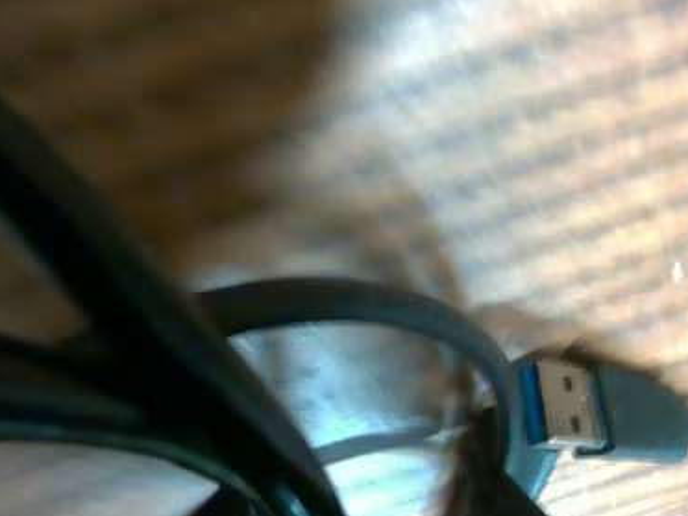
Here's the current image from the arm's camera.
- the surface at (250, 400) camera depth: 7.4 centimeters
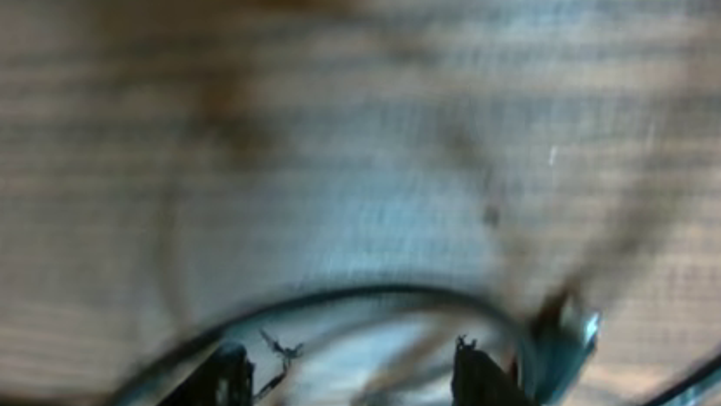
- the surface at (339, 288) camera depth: 13.0 centimeters
